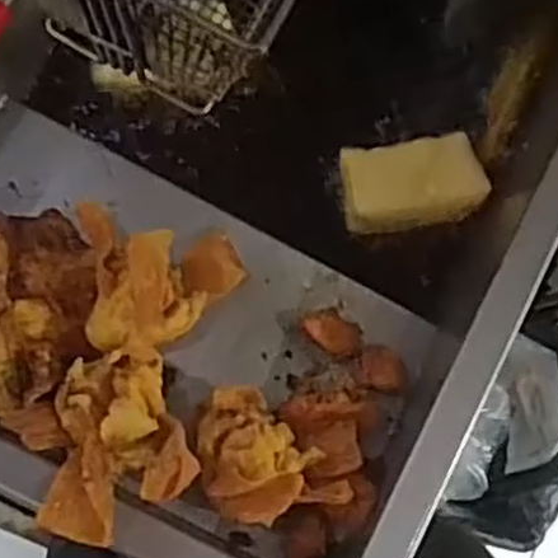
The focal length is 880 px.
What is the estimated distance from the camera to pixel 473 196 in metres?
0.672

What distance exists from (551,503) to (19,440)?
2.359 feet

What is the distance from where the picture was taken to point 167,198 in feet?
2.033

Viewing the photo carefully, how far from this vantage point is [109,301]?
1.858ft

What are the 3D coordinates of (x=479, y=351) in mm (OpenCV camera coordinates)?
(125, 45, 549)

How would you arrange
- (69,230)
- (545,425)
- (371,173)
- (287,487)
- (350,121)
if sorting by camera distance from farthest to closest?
(545,425) → (350,121) → (371,173) → (69,230) → (287,487)

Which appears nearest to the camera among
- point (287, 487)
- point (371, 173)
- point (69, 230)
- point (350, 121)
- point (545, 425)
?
point (287, 487)

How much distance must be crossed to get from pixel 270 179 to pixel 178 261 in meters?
0.131

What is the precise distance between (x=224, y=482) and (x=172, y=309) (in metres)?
0.113

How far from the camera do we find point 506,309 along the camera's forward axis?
551 millimetres

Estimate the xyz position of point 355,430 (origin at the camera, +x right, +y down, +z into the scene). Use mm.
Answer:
(50, 99, 575)

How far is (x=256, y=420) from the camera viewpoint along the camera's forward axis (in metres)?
0.576

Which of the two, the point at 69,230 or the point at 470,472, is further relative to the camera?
the point at 470,472

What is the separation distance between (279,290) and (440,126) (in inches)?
8.26

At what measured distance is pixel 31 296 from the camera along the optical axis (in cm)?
57.6

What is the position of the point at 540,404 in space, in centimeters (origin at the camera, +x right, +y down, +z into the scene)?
(32.9, 15.8, 110.9)

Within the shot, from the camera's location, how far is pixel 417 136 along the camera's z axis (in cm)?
71.4

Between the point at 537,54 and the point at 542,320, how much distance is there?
44.7 centimetres

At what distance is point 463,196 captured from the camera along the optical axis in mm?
667

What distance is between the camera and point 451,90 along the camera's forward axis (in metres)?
0.715

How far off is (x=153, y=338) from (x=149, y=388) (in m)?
0.032

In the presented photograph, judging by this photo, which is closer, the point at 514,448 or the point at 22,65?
the point at 22,65

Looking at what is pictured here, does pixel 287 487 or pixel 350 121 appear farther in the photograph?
pixel 350 121
